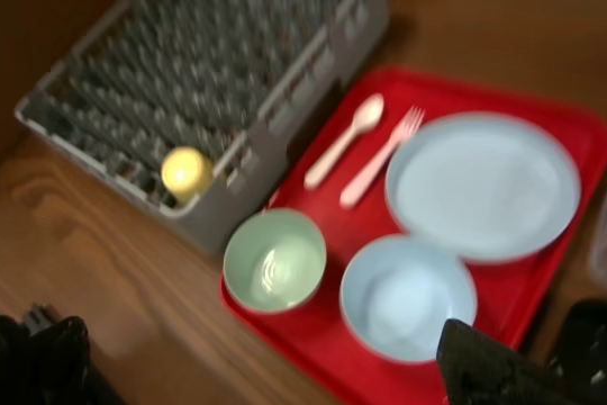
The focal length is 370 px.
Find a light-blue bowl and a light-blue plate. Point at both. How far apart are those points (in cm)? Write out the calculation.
Light-blue bowl: at (407, 282), depth ≈ 38.5 cm
Light-blue plate: at (485, 185), depth ≈ 41.1 cm
Offset across the image ≈ 14.4 cm
Depth offset = 41.1 - 38.5 = 2.6 cm
Total distance = √(offset across the image² + depth offset²) = √(14.4² + 2.6²) = 14.6 cm
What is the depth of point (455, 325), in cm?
8.8
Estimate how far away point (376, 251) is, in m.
0.38
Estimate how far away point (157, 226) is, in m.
0.55
